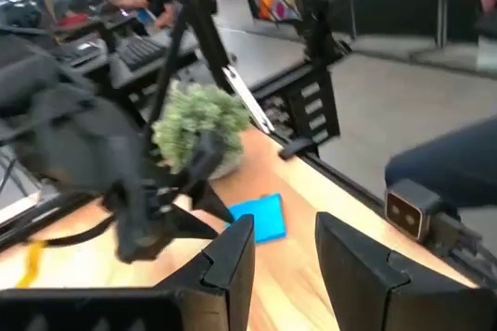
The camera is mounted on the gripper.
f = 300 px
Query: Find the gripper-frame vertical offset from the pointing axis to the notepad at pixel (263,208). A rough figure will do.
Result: down 13 cm
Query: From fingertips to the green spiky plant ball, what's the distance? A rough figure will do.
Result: approximately 32 cm
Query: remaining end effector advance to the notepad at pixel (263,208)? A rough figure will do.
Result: approximately 27 cm
